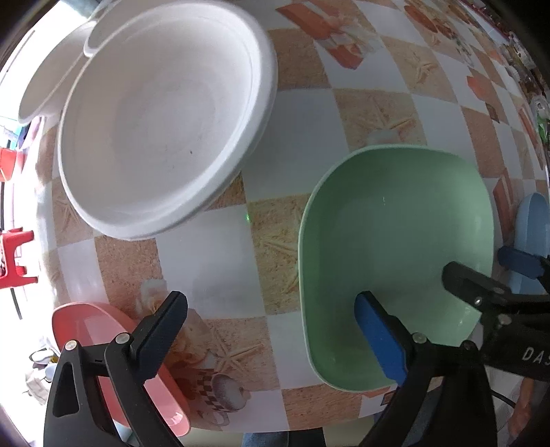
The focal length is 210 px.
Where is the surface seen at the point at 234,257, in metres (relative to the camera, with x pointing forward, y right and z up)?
(0.168, -0.029, -0.018)

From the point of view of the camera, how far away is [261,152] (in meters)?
0.161

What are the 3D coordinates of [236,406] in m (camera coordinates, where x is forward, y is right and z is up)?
(0.185, -0.040, -0.197)

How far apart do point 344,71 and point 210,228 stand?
0.191 metres

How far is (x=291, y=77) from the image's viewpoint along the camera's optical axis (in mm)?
153

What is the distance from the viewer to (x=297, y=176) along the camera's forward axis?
16.1 centimetres

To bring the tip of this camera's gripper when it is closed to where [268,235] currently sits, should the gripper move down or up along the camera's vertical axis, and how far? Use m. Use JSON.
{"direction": "up", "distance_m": 0.034}

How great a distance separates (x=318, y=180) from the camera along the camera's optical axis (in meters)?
0.161

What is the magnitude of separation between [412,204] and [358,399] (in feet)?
0.732

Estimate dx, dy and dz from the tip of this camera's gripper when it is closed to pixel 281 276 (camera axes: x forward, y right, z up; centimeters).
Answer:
(3.8, 0.8, 0.1)

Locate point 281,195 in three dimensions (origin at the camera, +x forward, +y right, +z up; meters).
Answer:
(0.163, 0.008, 0.030)

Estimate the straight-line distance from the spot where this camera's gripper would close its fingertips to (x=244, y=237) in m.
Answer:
0.053

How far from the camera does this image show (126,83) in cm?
12.3

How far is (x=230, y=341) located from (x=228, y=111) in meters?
0.195

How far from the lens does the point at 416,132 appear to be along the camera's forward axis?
0.153 meters

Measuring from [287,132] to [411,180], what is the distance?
0.108 meters

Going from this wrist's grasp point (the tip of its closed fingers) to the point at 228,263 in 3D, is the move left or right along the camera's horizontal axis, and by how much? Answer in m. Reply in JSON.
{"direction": "left", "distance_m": 0.034}

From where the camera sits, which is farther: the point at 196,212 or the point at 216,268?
the point at 216,268

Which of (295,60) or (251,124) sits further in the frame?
(295,60)

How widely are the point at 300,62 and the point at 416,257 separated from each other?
206mm

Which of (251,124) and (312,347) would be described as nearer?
(251,124)

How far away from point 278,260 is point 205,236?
0.062 m

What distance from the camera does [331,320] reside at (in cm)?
15.7

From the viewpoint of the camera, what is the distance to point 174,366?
0.182 meters

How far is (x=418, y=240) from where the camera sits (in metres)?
0.153
